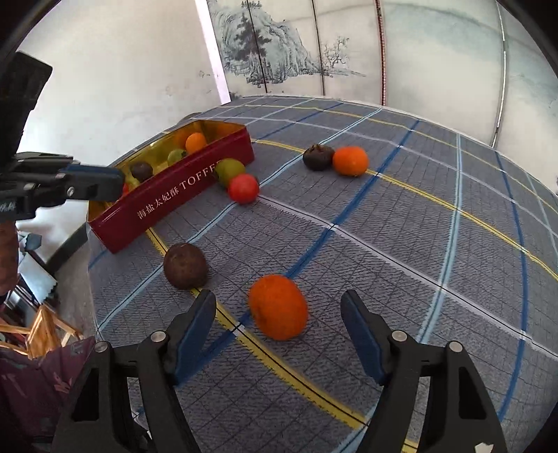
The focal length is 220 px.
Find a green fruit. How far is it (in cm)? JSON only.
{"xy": [227, 169], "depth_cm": 22.4}
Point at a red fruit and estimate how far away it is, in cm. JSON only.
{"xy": [243, 191], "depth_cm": 20.4}
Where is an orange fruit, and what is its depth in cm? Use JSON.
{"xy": [278, 305], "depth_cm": 10.4}
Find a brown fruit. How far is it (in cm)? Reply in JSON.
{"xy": [185, 265], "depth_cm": 14.4}
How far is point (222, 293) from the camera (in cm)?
15.1
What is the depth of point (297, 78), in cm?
108.4
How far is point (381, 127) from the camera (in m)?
0.34
